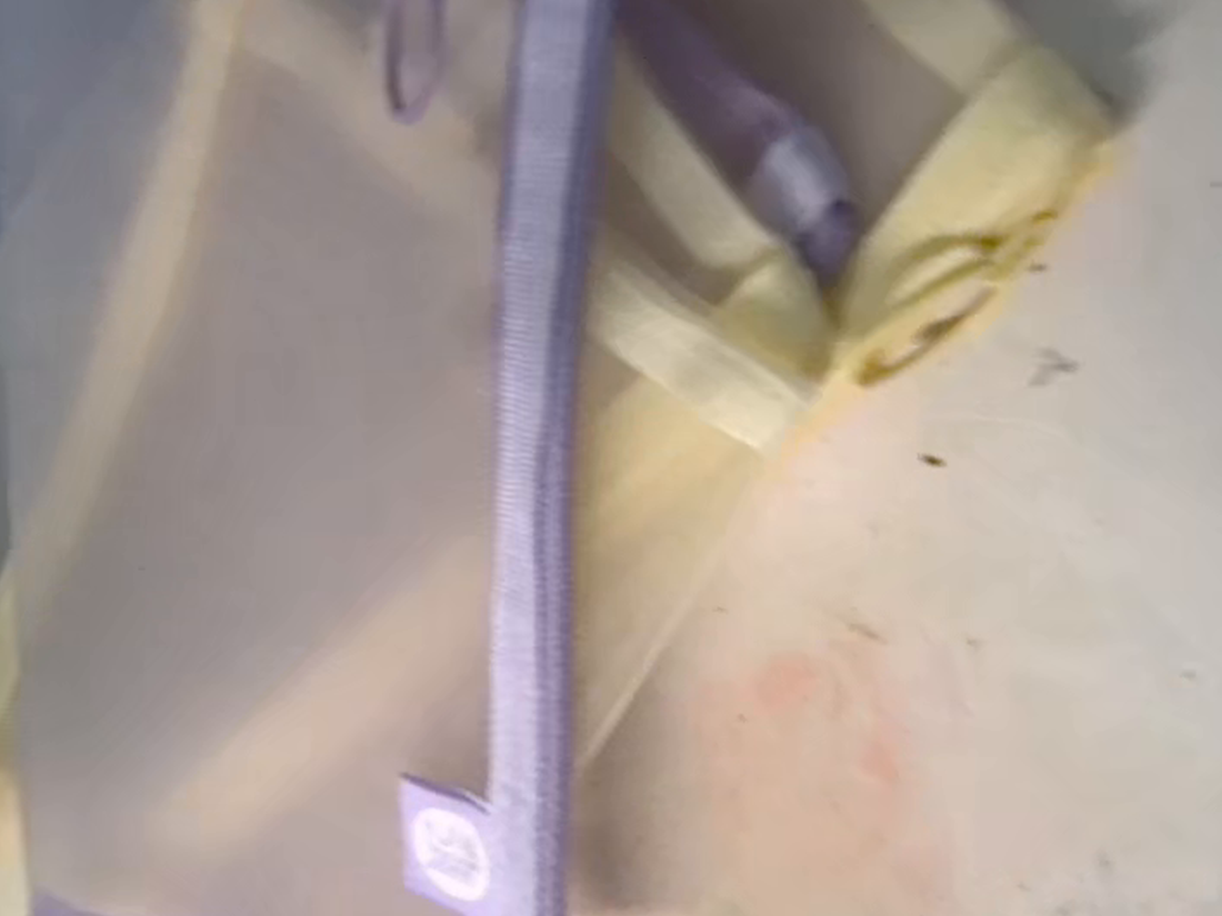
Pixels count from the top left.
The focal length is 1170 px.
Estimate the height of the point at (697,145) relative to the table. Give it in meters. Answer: 0.020 m
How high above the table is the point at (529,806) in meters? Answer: 0.040 m
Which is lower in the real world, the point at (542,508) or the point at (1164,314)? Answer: the point at (1164,314)
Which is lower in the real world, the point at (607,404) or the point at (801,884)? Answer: the point at (801,884)
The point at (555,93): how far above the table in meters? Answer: 0.038 m
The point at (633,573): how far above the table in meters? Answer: 0.026 m
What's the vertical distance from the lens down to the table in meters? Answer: 0.162 m
